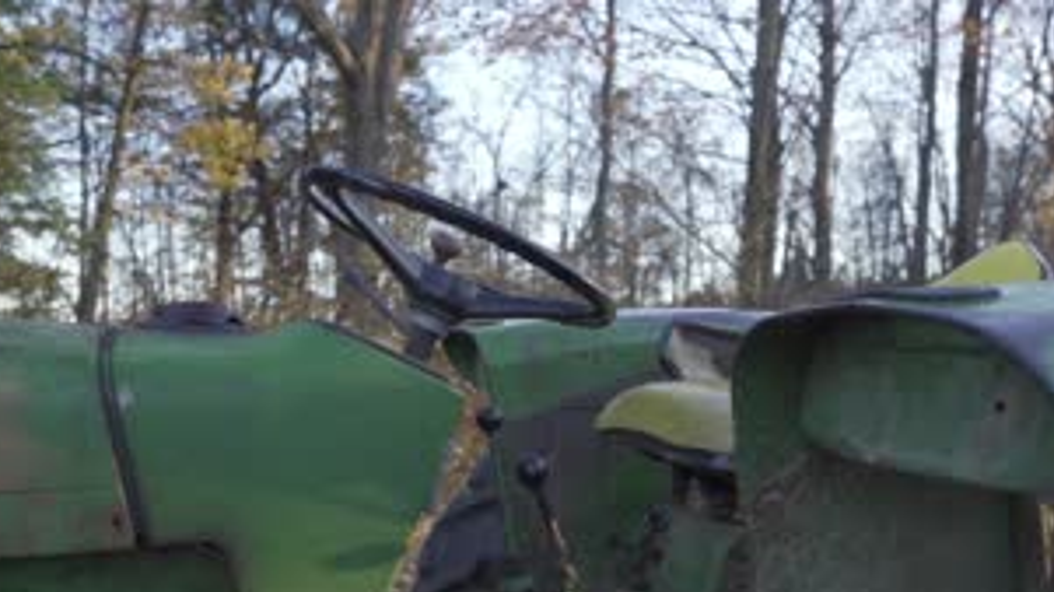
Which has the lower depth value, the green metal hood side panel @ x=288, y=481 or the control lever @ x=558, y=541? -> green metal hood side panel
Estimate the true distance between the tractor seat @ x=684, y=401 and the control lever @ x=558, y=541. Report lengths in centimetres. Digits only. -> 34
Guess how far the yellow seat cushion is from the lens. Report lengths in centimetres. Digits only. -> 259
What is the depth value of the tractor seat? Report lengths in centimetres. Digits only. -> 260
